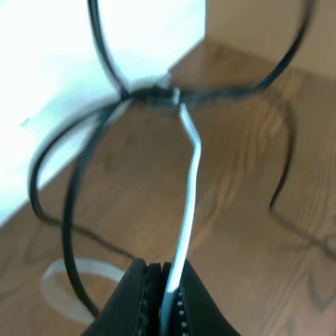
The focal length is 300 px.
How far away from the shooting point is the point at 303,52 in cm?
81.7

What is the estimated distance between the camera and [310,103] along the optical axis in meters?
0.772

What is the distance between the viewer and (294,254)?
0.548 m

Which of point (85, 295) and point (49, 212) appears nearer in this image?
point (85, 295)

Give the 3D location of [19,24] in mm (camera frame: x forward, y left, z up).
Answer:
(451, 226, 219)

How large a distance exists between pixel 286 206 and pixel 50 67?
517 mm

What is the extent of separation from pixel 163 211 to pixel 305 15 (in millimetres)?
594

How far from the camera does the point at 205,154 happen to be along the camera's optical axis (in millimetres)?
687

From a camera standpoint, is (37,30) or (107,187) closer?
(37,30)

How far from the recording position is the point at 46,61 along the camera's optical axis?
20.50 inches

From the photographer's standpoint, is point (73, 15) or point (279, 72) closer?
point (73, 15)

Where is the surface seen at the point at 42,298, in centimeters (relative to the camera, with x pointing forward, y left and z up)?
(51.6, 21.8, -22.5)

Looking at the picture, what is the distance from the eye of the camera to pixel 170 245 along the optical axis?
1.857 ft

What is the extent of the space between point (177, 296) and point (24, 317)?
532mm

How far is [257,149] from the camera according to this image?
69.1cm

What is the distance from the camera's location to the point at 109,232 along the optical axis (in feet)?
1.916

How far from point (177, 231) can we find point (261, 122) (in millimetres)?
348
